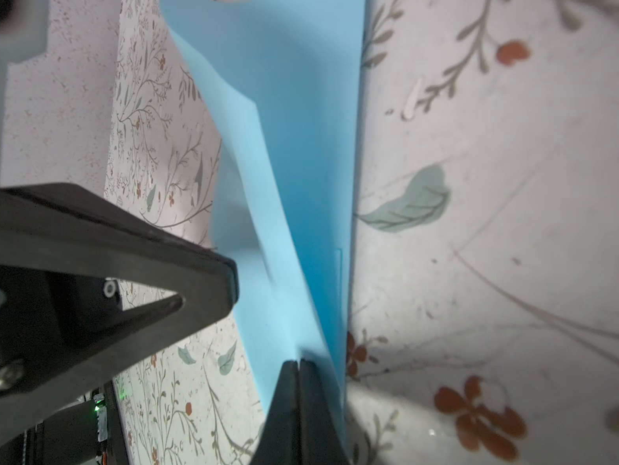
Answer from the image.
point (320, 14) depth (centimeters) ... 9
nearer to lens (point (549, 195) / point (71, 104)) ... point (549, 195)
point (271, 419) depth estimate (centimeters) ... 7
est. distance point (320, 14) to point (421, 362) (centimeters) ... 11
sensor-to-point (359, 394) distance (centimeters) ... 9
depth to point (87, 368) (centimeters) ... 8
